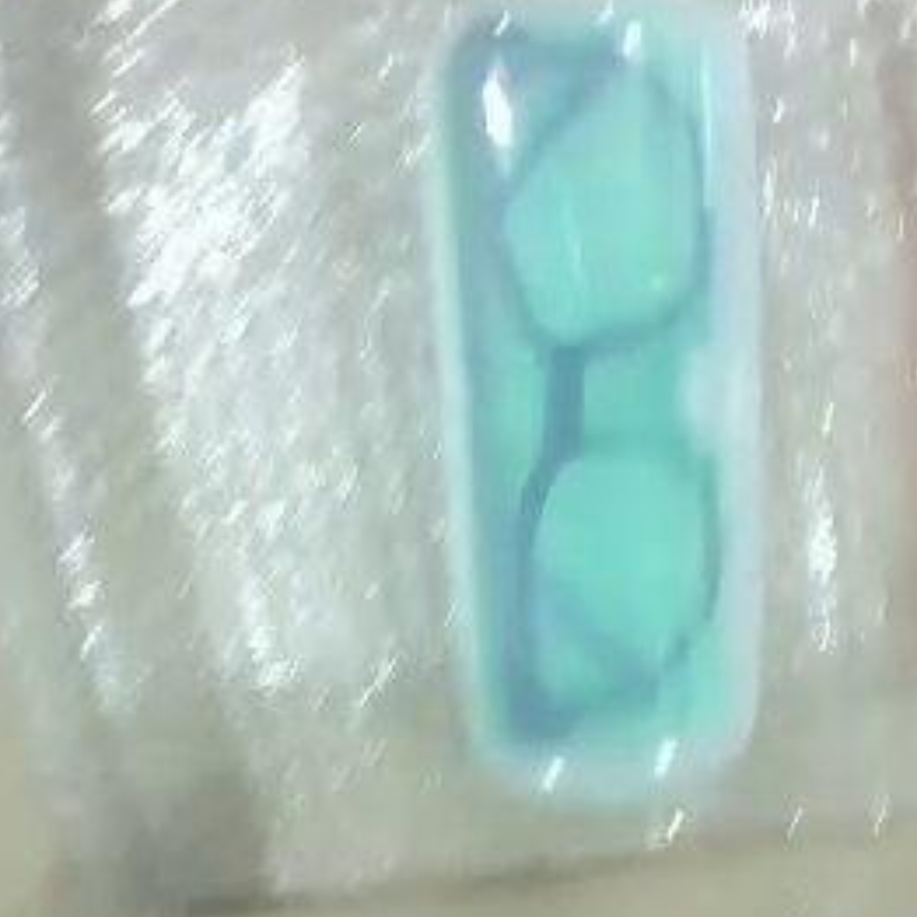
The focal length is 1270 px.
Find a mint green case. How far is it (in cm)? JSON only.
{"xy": [593, 134], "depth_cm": 23.1}
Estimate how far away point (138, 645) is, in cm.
27.1
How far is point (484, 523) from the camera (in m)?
0.26
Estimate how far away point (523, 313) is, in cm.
24.2
